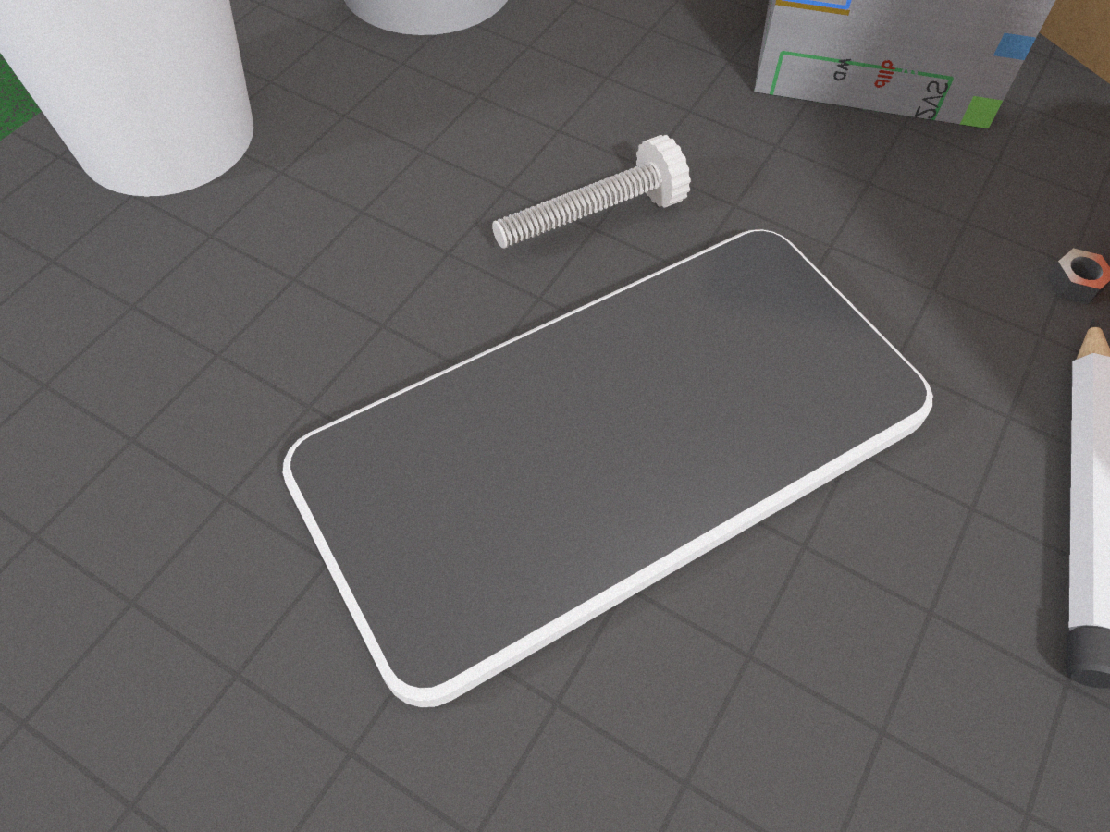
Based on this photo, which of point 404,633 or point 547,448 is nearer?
point 404,633

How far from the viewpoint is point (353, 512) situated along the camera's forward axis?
201mm

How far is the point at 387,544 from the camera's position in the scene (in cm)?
19.8

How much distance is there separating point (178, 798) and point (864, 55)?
0.867ft

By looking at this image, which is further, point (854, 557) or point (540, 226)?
point (540, 226)

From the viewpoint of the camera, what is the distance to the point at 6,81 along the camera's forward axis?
1459 millimetres

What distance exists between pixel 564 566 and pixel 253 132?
6.80 inches

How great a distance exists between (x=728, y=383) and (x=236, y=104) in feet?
0.526

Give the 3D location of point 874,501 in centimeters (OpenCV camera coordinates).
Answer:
(7.5, 2.0, 21.5)

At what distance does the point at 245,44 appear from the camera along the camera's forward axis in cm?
30.1

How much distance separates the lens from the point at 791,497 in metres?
0.209

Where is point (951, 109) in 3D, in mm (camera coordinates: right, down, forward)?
(122, -95, 282)

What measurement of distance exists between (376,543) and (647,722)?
2.69 inches

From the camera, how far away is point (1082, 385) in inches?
8.82

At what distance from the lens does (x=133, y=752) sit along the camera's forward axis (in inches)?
7.15

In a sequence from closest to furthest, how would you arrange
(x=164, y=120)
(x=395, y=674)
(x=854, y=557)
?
(x=395, y=674), (x=854, y=557), (x=164, y=120)

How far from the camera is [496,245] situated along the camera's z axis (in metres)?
0.256
